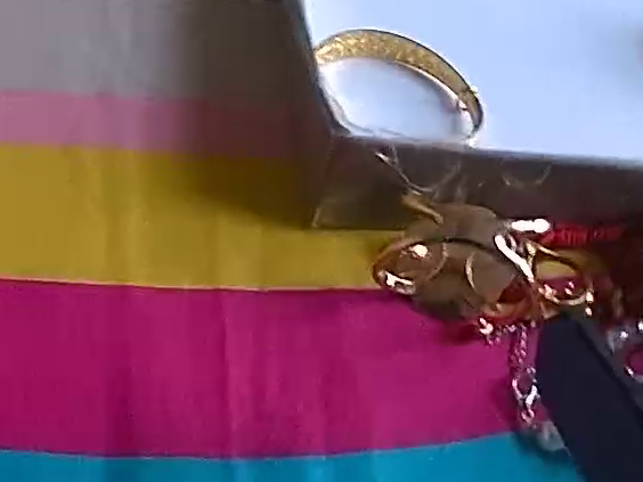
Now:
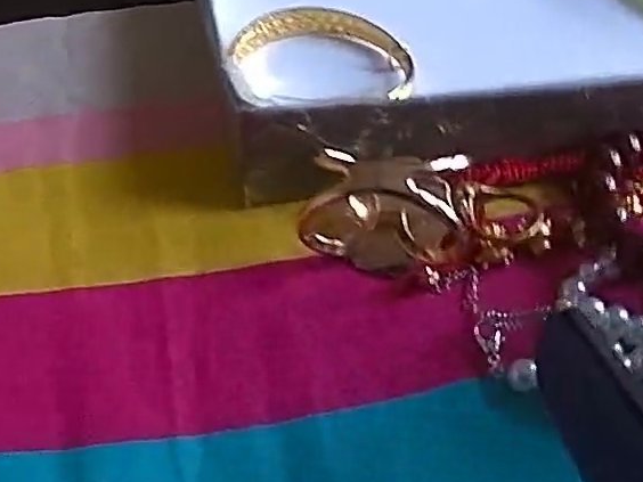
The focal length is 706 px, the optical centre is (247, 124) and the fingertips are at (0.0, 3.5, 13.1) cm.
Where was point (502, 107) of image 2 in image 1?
[562, 172]
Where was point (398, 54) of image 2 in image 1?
[466, 96]
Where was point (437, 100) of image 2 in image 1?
[511, 157]
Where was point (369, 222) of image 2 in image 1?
[436, 266]
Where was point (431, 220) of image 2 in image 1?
[498, 273]
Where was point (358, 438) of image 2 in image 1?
[407, 479]
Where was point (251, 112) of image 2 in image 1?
[346, 138]
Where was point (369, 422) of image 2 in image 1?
[419, 464]
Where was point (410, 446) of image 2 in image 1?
out of view
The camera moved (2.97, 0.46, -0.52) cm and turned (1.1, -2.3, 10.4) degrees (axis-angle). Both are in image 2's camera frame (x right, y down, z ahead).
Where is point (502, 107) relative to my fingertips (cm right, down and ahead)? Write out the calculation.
In image 1: (562, 172)
Lens distortion: too large to triangulate
Estimated depth ~ 17.8 cm
Right of the camera ~ 6.7 cm
Down from the camera ~ -0.5 cm
From the fingertips = (right, down, depth) - fingertips = (6.7, -0.5, 17.8) - (0.0, 3.5, 13.1) = (6.7, -4.0, 4.7) cm
Between the fingers? no
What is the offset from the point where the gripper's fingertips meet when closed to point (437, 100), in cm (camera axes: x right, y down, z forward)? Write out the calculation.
In image 1: (511, 157)
Lens distortion: too large to triangulate
Estimated depth ~ 17.3 cm
Right of the camera = (x - centre x) * depth / focal length = (437 - 247) * 17.3 / 706 = 4.7 cm
Down from the camera = (y - centre y) * depth / focal length = (100 - 124) * 17.3 / 706 = -0.6 cm
From the fingertips = (right, down, depth) - fingertips = (4.7, -0.6, 17.3) - (0.0, 3.5, 13.1) = (4.7, -4.1, 4.2) cm
Between the fingers? no
